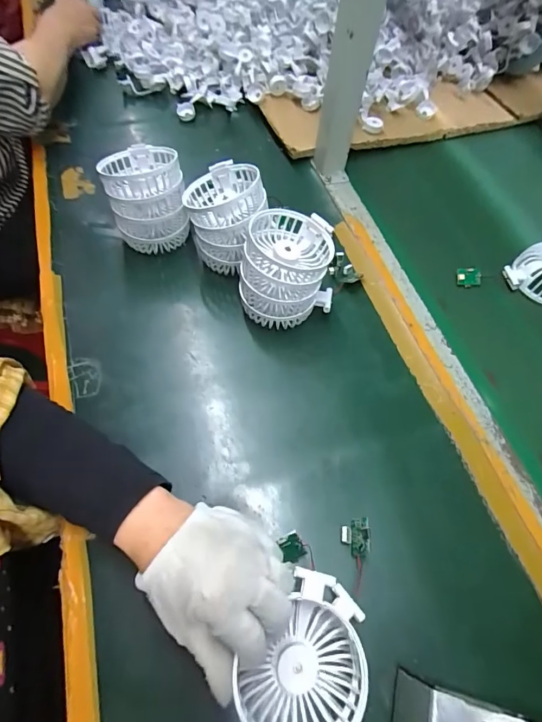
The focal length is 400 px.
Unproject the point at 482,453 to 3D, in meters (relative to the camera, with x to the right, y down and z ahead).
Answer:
(0.209, 0.092, 0.400)

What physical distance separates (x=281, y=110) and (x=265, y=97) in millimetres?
35

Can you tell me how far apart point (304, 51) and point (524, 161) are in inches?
17.30

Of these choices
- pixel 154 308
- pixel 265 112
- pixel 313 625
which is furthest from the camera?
pixel 265 112

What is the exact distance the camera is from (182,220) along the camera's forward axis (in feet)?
1.578

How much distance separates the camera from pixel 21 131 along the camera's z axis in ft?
1.750

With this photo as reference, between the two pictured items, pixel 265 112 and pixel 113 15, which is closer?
pixel 265 112

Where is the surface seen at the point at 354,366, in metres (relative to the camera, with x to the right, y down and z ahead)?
(0.093, 0.006, 0.450)

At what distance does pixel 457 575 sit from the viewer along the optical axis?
34.9 cm

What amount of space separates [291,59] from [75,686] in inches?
33.03

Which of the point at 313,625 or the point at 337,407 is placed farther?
the point at 337,407

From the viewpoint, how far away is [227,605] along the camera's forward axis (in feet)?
0.832

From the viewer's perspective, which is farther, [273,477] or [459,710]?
[273,477]

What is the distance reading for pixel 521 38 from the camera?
2.203ft

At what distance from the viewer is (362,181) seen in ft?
2.026

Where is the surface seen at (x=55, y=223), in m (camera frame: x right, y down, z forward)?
(-0.287, -0.183, 0.535)

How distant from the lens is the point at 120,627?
33.2 centimetres

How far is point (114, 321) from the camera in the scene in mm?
464

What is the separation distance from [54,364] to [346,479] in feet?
1.076

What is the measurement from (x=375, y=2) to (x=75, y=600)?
63.5 cm

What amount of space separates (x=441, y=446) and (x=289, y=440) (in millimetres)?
150

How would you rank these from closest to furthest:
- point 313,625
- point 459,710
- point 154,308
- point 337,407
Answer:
1. point 459,710
2. point 313,625
3. point 337,407
4. point 154,308

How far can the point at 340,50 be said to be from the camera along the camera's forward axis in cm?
48.4
